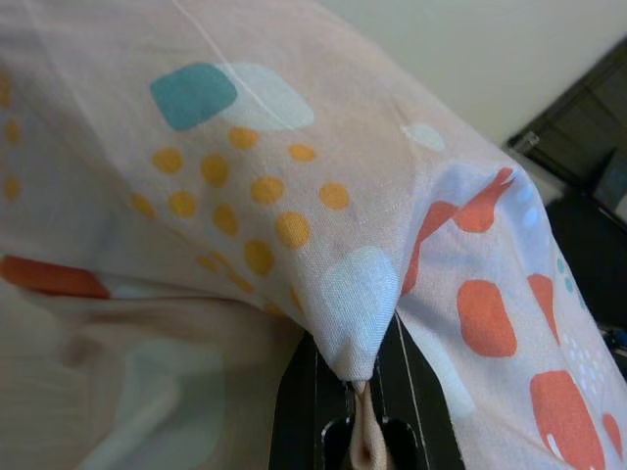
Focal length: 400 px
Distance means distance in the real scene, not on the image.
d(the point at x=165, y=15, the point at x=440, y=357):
4.4 inches
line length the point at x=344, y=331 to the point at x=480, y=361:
2.1 inches
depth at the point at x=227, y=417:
3.8 inches
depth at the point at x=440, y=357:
4.0 inches
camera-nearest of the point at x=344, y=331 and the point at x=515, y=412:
the point at x=344, y=331
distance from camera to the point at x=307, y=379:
2.9 inches
